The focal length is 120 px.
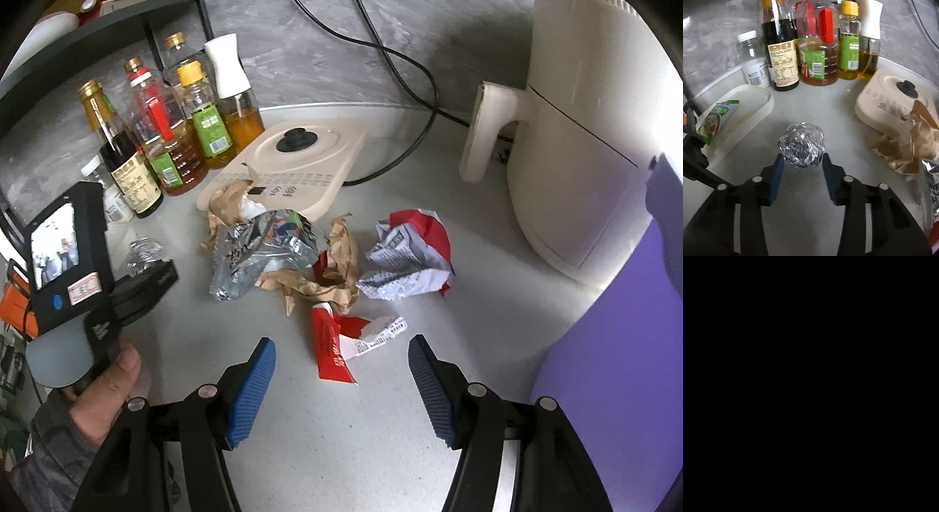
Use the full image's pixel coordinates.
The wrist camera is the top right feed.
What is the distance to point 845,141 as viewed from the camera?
0.503ft

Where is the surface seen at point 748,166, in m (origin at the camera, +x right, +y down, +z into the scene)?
(-0.077, 0.049, 0.132)

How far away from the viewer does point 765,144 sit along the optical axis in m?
0.15

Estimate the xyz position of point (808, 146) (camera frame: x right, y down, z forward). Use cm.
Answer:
(-0.2, 1.6, 10.7)

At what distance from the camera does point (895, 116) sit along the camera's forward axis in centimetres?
14.1

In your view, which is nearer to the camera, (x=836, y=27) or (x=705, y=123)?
(x=705, y=123)

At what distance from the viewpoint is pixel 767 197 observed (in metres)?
0.06

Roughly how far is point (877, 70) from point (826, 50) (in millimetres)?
143

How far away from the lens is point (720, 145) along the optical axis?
0.13 m

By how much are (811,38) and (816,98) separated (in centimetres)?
11.4

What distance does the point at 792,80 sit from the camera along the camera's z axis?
22.2 cm

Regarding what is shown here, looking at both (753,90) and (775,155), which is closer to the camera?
(775,155)

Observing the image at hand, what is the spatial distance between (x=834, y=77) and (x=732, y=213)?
26.5 cm

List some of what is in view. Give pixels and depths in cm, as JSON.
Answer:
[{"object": "crumpled silver foil ball", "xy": [802, 145], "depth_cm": 10.7}]

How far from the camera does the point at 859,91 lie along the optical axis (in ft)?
0.74

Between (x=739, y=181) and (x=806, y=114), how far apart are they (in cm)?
13.6

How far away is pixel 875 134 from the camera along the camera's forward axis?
0.515 ft
